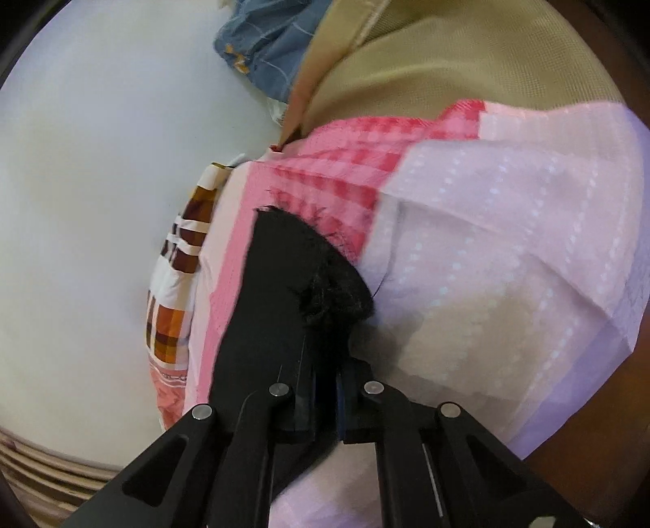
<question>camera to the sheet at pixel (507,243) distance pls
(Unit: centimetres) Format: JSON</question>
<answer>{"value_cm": 7.6}</answer>
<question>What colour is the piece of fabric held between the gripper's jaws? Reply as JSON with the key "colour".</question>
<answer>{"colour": "black"}</answer>
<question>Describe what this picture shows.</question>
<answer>A black gripper is pinching a piece of cloth, with several other fabrics in different colours and patterns lying around it next to a pale, smooth surface.</answer>
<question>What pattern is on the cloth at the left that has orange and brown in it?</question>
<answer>A plaid check</answer>
